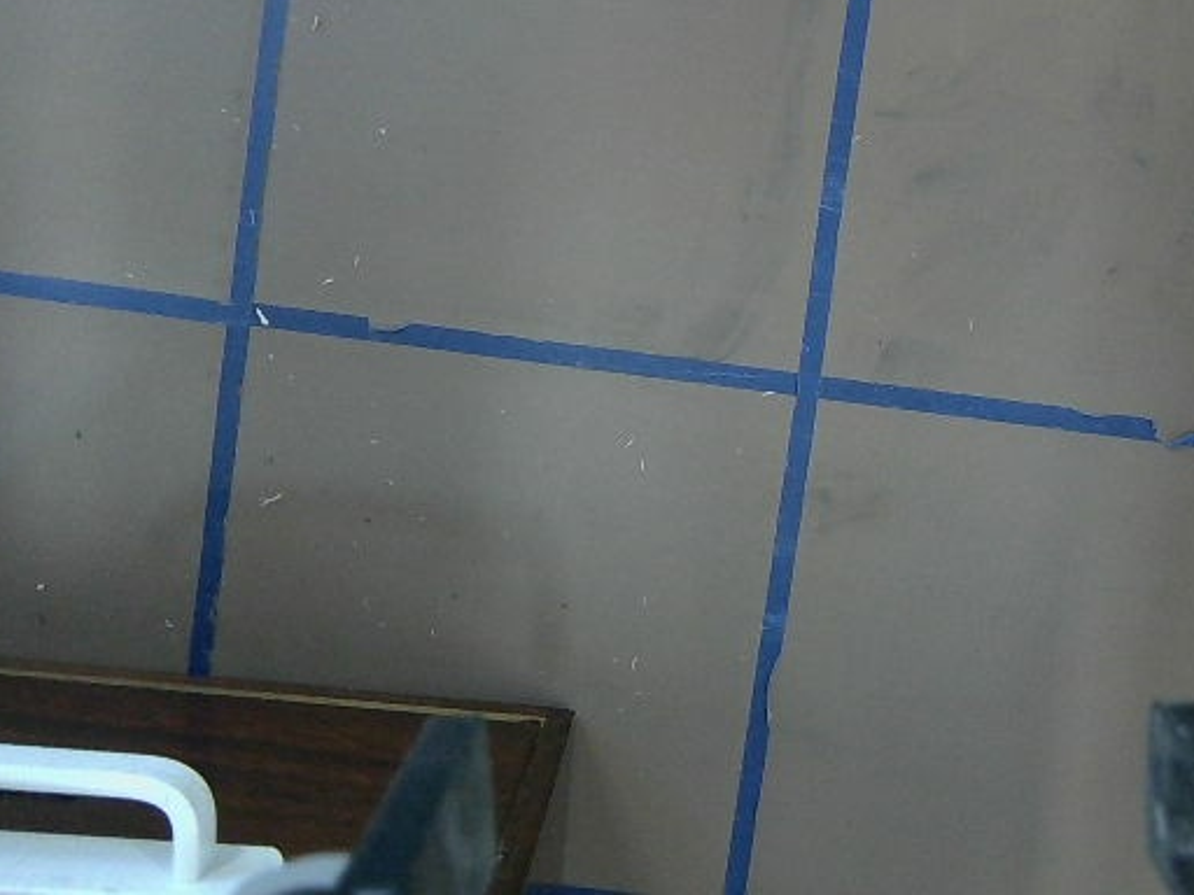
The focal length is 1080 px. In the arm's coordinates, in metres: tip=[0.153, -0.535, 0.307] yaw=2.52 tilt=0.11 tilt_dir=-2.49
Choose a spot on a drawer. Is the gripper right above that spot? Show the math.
Drawer: pixel (332, 758)
Going straight down, the gripper lands at: (741, 477)
Offset right in the image ≈ -0.158 m
Offset up in the image ≈ -0.095 m
Image right, in the arm's axes = (cos(yaw), sin(yaw)) = (cos(2.52), sin(2.52)) = (-0.813, 0.582)
Image up, in the arm's axes = (-sin(yaw), cos(yaw)) = (-0.582, -0.813)
Move = offset right × image right + offset up × image up = -0.158 × (-0.813, 0.582) + (-0.095) × (-0.582, -0.813) = (0.184, -0.015) m
New position = tip + move = (0.153, -0.535) + (0.184, -0.015) = (0.337, -0.550) m
Length of the move = √(0.184² + (-0.015)²) = 0.185 m
Lined up (within 0.02 m)? 0.185 ≥ 0.02, so no
